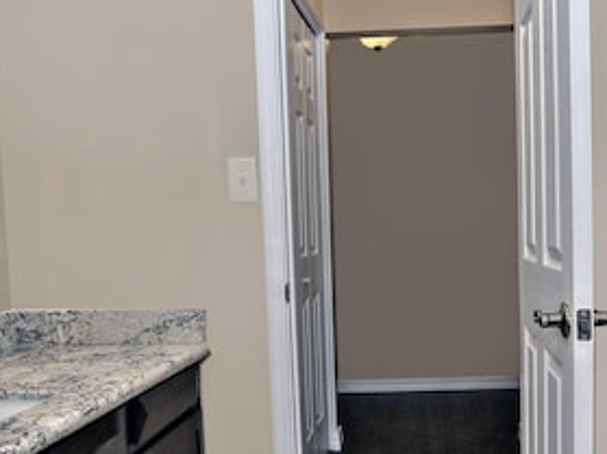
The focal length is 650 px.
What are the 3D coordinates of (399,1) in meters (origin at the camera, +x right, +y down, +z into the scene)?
(0.58, -1.33, 3.90)

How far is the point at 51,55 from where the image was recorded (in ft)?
7.02

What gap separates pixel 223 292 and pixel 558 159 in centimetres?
112

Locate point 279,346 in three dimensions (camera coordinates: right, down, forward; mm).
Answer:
(-63, 369, 2019)

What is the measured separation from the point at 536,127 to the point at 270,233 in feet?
2.77

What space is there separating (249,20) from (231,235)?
641mm

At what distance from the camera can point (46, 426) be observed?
3.99 ft

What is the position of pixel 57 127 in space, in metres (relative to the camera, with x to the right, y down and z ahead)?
(-0.72, -0.29, 2.14)

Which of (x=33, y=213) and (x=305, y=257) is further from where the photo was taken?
(x=305, y=257)

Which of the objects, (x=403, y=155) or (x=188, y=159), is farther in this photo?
(x=403, y=155)

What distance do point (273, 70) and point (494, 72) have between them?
268 centimetres

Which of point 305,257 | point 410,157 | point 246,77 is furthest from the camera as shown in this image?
point 410,157

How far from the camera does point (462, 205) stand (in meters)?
4.36

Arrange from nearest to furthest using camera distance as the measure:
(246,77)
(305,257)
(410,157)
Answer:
(246,77) < (305,257) < (410,157)

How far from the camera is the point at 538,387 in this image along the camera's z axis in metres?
1.60

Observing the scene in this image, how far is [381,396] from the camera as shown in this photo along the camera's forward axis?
437 centimetres

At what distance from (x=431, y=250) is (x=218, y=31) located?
8.89 ft

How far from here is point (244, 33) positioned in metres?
2.04

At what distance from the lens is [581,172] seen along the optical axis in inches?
46.0

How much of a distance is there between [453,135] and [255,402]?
2.84m

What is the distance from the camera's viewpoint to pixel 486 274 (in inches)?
170

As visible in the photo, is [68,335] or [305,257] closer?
[68,335]

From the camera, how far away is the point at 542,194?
151 centimetres
